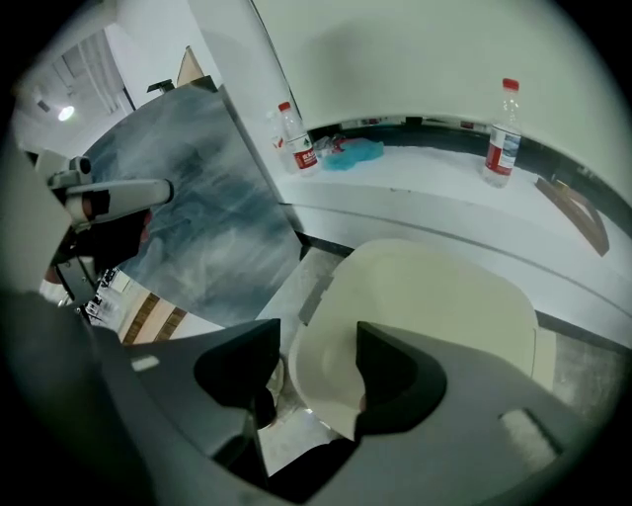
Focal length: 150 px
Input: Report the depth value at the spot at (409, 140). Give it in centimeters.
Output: 39.0 centimeters
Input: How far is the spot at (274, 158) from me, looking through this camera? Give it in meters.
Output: 0.473 meters
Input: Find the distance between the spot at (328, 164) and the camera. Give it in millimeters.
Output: 443 millimeters
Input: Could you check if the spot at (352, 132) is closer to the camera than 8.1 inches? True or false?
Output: false
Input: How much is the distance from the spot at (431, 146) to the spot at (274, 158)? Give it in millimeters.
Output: 544 millimeters
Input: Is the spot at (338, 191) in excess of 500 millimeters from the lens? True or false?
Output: false
